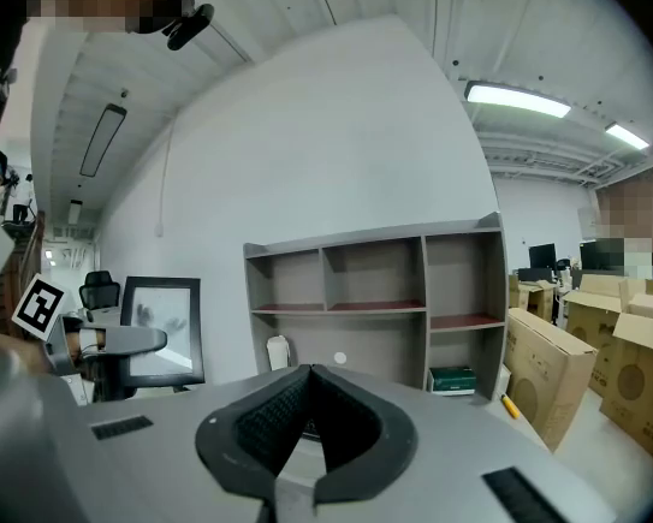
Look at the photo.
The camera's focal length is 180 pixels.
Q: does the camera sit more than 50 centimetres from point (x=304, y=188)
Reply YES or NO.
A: YES
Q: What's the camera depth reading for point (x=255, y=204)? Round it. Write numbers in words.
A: Eighty-two centimetres
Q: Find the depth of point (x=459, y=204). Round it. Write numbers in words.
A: Fifty-eight centimetres
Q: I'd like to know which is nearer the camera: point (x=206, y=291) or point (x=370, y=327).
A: Point (x=370, y=327)
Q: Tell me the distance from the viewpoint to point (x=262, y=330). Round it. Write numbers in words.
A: Seventy-one centimetres
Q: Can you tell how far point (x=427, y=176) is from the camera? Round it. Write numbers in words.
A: Sixty-two centimetres
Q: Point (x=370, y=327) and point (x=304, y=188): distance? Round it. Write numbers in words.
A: Sixty-three centimetres
